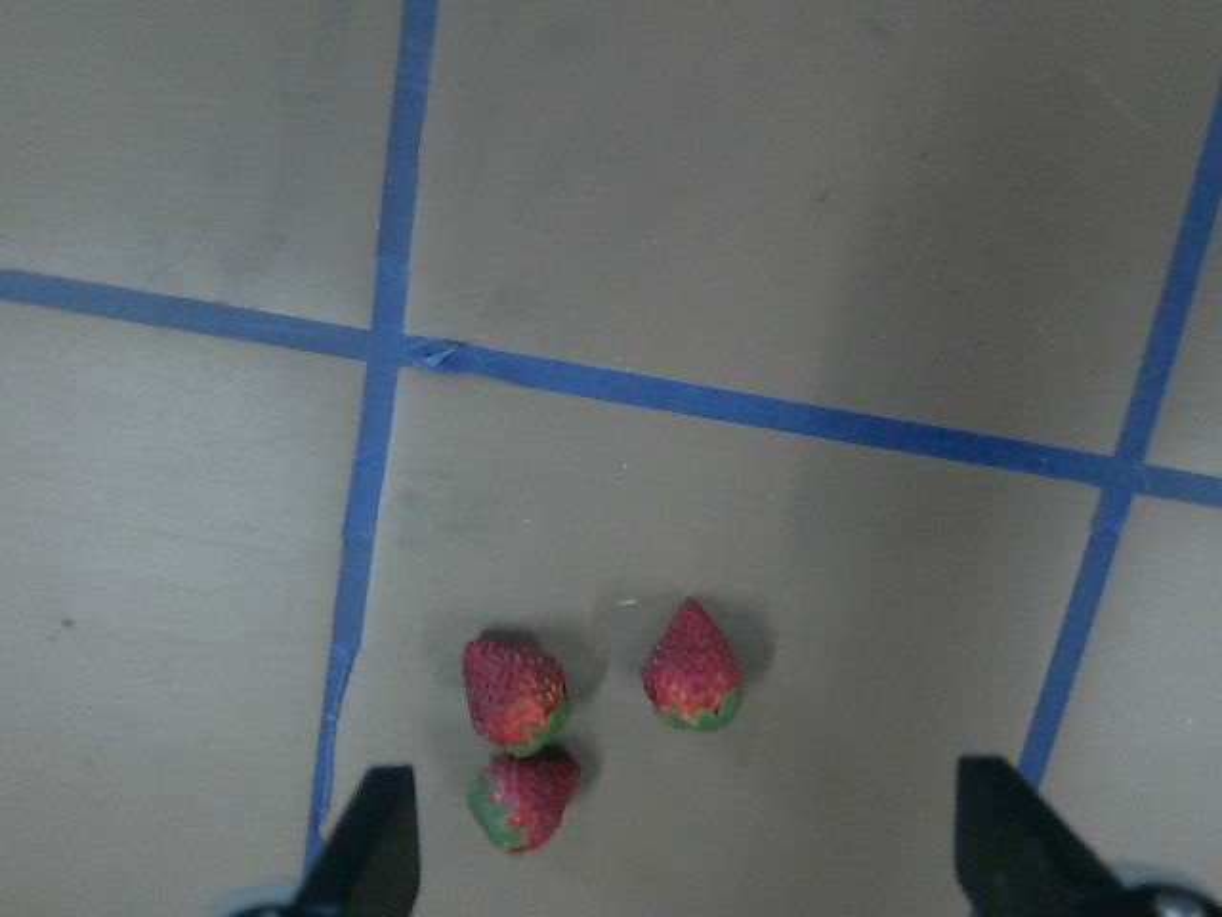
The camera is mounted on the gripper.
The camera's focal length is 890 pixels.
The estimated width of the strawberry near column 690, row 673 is 0.03 m.
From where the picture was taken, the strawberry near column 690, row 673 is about 0.27 m away.
